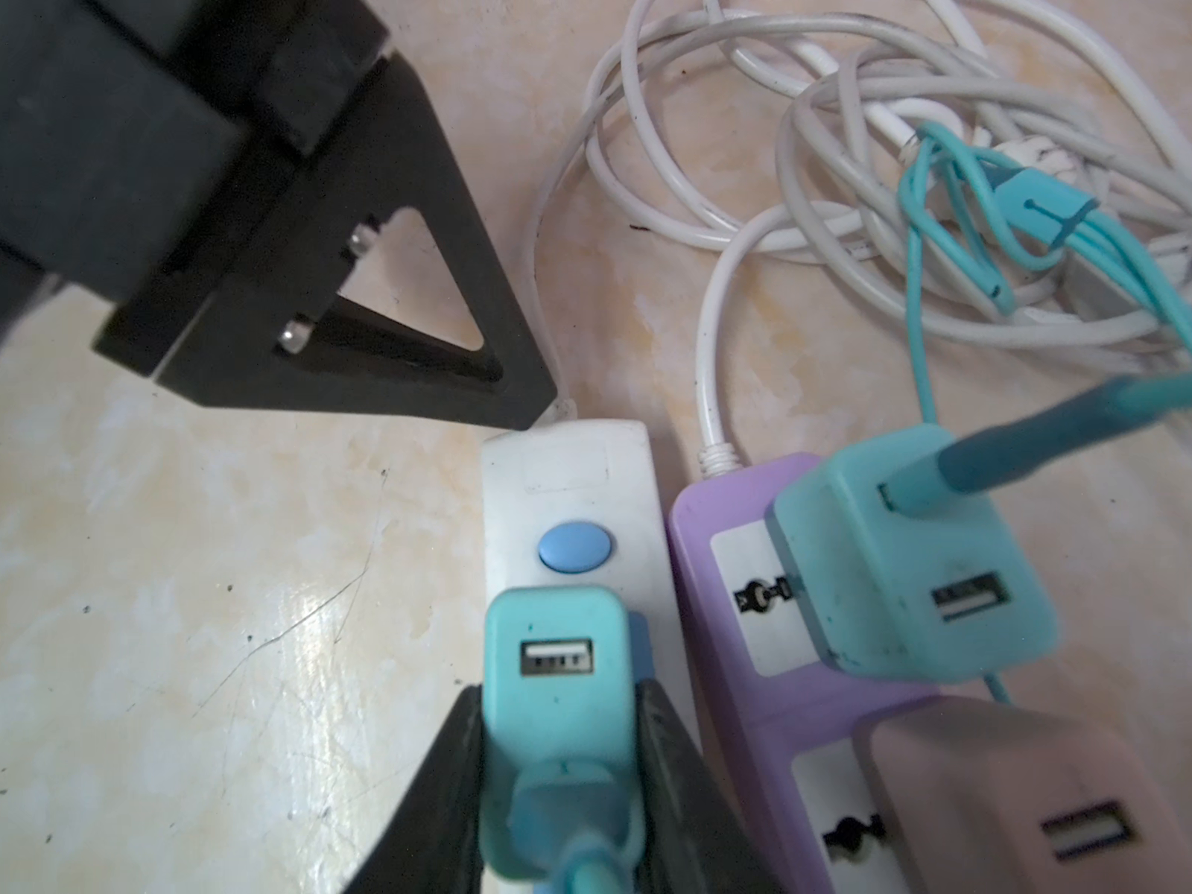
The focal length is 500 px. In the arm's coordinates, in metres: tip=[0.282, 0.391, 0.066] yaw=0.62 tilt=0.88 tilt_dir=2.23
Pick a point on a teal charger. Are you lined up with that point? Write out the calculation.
Teal charger: at (555, 658)
Where the gripper would land if lowered straight down: (554, 710)
Offset right in the picture ≈ 0.001 m
Offset up in the picture ≈ 0.009 m
Picture right, in the arm's axes = (cos(yaw), sin(yaw)) = (cos(0.62), sin(0.62)) = (0.814, 0.581)
Picture up, in the arm's axes = (-sin(yaw), cos(yaw)) = (-0.581, 0.814)
Move = offset right × picture right + offset up × picture up = 0.001 × (0.814, 0.581) + 0.009 × (-0.581, 0.814) = (-0.004, 0.008) m
New position = tip + move = (0.282, 0.391) + (-0.004, 0.008) = (0.278, 0.399) m
Distance to move = √((-0.004)² + 0.008²) = 0.009 m
Lined up (within 0.02 m)? 0.009 < 0.02, so yes
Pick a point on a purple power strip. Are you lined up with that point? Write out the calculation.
Purple power strip: at (702, 511)
Where the gripper would land if lowered straight down: (554, 710)
Offset right in the picture ≈ 0.039 m
Offset up in the picture ≈ 0.043 m
Picture right, in the arm's axes = (cos(yaw), sin(yaw)) = (cos(0.62), sin(0.62)) = (0.814, 0.581)
Picture up, in the arm's axes = (-sin(yaw), cos(yaw)) = (-0.581, 0.814)
Move = offset right × picture right + offset up × picture up = 0.039 × (0.814, 0.581) + 0.043 × (-0.581, 0.814) = (0.007, 0.058) m
New position = tip + move = (0.282, 0.391) + (0.007, 0.058) = (0.289, 0.449) m
Distance to move = √(0.007² + 0.058²) = 0.058 m
Lined up (within 0.02 m)? 0.058 ≥ 0.02, so no
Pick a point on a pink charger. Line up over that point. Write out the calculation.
Pink charger: at (1011, 805)
Where the gripper would land if lowered straight down: (554, 710)
Offset right in the picture ≈ 0.068 m
Offset up in the picture ≈ -0.011 m
Picture right, in the arm's axes = (cos(yaw), sin(yaw)) = (cos(0.62), sin(0.62)) = (0.814, 0.581)
Picture up, in the arm's axes = (-sin(yaw), cos(yaw)) = (-0.581, 0.814)
Move = offset right × picture right + offset up × picture up = 0.068 × (0.814, 0.581) + (-0.011) × (-0.581, 0.814) = (0.062, 0.031) m
New position = tip + move = (0.282, 0.391) + (0.062, 0.031) = (0.344, 0.422) m
Distance to move = √(0.062² + 0.031²) = 0.069 m
Lined up to begin with (within 0.02 m)? 0.069 ≥ 0.02, so no
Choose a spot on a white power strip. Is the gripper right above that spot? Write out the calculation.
White power strip: at (570, 479)
Where the gripper would land if lowered straight down: (554, 710)
Offset right in the picture ≈ 0.003 m
Offset up in the picture ≈ 0.052 m
Picture right, in the arm's axes = (cos(yaw), sin(yaw)) = (cos(0.62), sin(0.62)) = (0.814, 0.581)
Picture up, in the arm's axes = (-sin(yaw), cos(yaw)) = (-0.581, 0.814)
Move = offset right × picture right + offset up × picture up = 0.003 × (0.814, 0.581) + 0.052 × (-0.581, 0.814) = (-0.028, 0.044) m
New position = tip + move = (0.282, 0.391) + (-0.028, 0.044) = (0.254, 0.435) m
Distance to move = √((-0.028)² + 0.044²) = 0.052 m
Lined up (within 0.02 m)? 0.052 ≥ 0.02, so no
